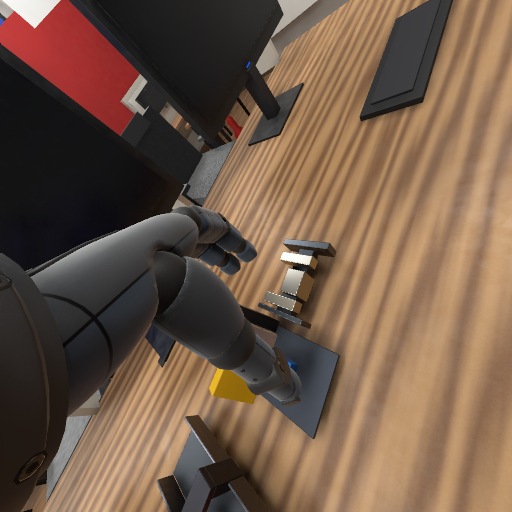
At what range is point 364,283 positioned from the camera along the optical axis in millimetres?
428

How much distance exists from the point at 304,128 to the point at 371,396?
85.2 cm

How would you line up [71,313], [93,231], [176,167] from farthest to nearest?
[176,167]
[93,231]
[71,313]

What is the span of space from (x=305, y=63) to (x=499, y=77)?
88.0cm

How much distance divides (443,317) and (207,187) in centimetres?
155.2

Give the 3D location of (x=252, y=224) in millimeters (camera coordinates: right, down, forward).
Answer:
(-12, -112, 745)

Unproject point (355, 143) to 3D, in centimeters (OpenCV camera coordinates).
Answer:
(28.8, -32.6, 60.7)

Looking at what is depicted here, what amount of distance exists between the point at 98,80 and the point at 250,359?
3.73 metres

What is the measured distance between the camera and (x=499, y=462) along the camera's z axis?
0.815 feet

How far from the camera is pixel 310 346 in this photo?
409 mm

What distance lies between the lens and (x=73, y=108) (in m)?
0.53

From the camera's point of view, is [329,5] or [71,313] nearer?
[71,313]

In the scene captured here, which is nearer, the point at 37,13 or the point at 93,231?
the point at 93,231

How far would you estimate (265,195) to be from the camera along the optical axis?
0.77 metres

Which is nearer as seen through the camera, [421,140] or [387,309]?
[387,309]

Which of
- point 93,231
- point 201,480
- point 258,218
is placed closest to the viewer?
point 201,480

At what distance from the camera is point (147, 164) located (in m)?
0.67

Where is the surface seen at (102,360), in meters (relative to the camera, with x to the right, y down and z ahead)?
(-0.035, 0.024, 0.047)

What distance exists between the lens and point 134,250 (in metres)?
0.06

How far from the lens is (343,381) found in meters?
0.38

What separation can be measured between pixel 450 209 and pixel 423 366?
285 mm

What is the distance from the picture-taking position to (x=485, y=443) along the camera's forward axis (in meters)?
0.26
